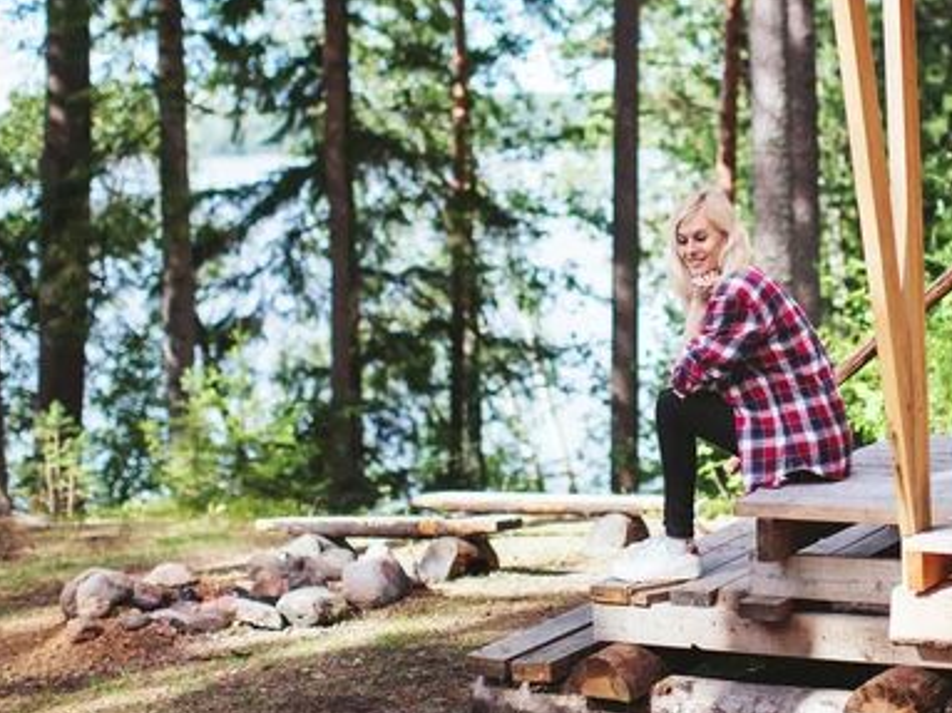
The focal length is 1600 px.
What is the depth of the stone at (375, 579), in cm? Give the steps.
Edges: (340, 582), (412, 582)
True span ≈ 34.3 cm
Span in pixels = 412 - 340 = 72 px
Depth = focal length · true span / span in pixels = 1600 · 34.3 / 72 = 762.2 cm
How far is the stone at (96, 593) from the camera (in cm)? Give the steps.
Edges: (60, 593), (131, 593)
True span ≈ 33.2 cm
Span in pixels = 131 - 60 = 71 px
Depth = focal length · true span / span in pixels = 1600 · 33.2 / 71 = 748.2 cm
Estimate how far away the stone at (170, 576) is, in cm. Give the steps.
Edges: (142, 579), (198, 578)
True span ≈ 27.3 cm
Span in pixels = √((198 - 142)² + (579 - 578)²) = 56 px
Depth = focal length · true span / span in pixels = 1600 · 27.3 / 56 = 780.0 cm
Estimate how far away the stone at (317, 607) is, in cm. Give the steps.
Edges: (277, 612), (347, 602)
True span ≈ 32.1 cm
Span in pixels = √((347 - 277)² + (612 - 602)²) = 71 px
Depth = focal length · true span / span in pixels = 1600 · 32.1 / 71 = 723.4 cm
